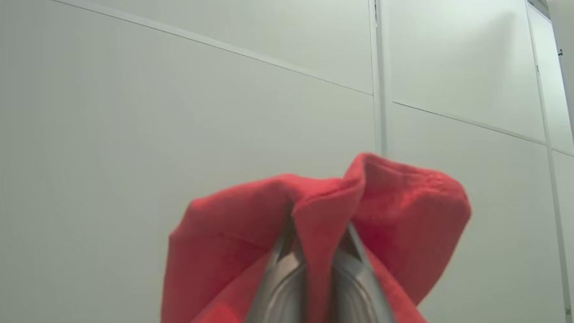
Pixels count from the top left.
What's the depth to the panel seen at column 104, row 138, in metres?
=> ~0.576 m
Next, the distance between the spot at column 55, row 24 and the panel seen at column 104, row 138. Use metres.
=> ~0.211 m
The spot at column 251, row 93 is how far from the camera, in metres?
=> ~0.708 m
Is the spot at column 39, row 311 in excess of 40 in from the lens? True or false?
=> False
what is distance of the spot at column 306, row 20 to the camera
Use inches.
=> ~31.1 in
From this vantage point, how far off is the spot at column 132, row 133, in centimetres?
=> ~59.6 cm
